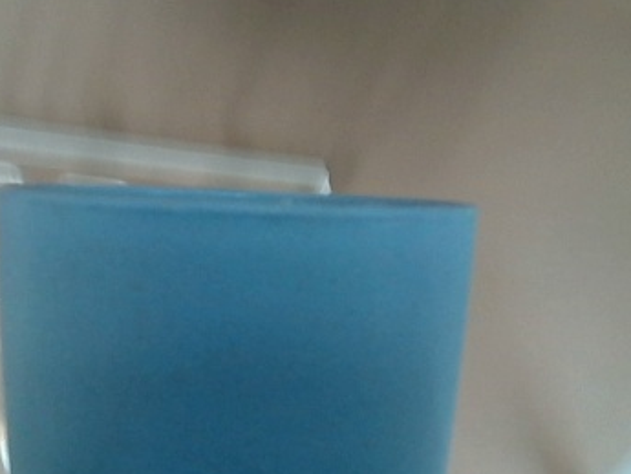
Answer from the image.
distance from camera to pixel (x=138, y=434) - 0.09 metres
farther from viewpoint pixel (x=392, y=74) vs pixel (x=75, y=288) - Pixel (x=392, y=74)
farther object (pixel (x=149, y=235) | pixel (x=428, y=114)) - Pixel (x=428, y=114)
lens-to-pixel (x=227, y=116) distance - 0.44 metres
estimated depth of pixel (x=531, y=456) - 0.80 metres
